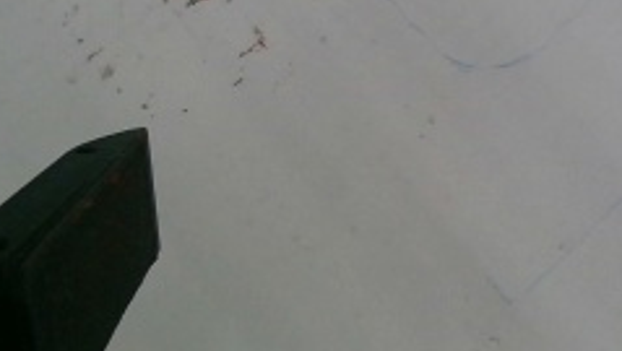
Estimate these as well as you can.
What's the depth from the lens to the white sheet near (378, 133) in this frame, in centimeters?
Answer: Looks like 24.5 centimetres.
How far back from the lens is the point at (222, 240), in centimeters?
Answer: That's 24.4 centimetres.
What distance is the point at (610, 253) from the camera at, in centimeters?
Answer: The depth is 23.9 centimetres.
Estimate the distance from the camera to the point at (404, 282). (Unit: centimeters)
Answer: 24.1 centimetres.
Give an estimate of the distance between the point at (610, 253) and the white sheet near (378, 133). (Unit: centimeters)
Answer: My estimate is 11.1 centimetres.
